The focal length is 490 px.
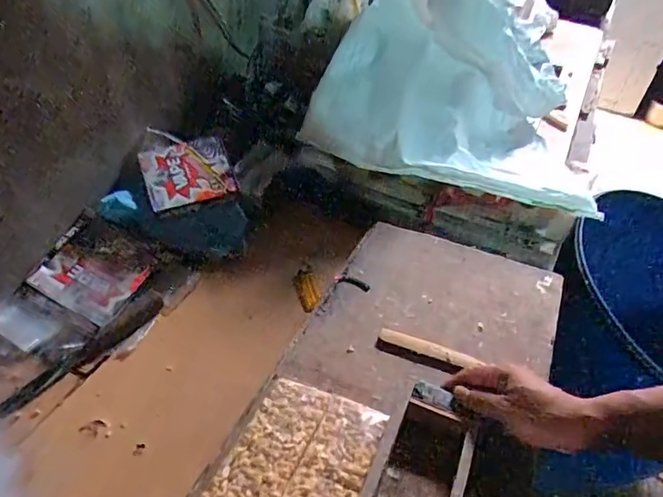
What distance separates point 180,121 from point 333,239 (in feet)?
1.084

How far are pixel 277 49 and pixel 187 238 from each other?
18.71 inches

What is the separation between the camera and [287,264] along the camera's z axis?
0.819m

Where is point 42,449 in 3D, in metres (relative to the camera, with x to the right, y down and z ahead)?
(-0.338, 0.235, 0.578)

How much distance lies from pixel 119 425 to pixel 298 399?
0.239m

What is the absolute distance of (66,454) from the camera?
575mm

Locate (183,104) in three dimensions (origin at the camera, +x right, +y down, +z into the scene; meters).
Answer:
(-0.249, -0.244, 0.826)

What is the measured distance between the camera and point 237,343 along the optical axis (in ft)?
2.336

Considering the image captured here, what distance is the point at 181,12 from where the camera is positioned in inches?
30.78

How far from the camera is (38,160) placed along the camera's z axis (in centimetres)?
71.9

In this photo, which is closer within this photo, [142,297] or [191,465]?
[191,465]

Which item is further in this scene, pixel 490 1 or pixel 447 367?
pixel 490 1

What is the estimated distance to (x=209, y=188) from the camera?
80.7 cm

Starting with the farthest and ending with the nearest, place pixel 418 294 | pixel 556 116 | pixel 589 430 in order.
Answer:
pixel 556 116, pixel 418 294, pixel 589 430

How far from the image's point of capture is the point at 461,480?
46.5cm

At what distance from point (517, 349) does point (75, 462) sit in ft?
1.803

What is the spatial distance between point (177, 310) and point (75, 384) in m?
0.164

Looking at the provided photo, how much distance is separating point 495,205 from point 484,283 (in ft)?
0.728

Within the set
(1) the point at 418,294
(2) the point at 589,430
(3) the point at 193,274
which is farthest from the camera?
(3) the point at 193,274

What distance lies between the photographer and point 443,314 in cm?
68.2

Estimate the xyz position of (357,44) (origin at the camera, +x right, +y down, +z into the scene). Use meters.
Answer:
(0.054, -0.431, 1.029)

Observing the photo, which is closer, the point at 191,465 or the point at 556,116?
the point at 191,465

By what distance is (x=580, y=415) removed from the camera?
0.460 metres
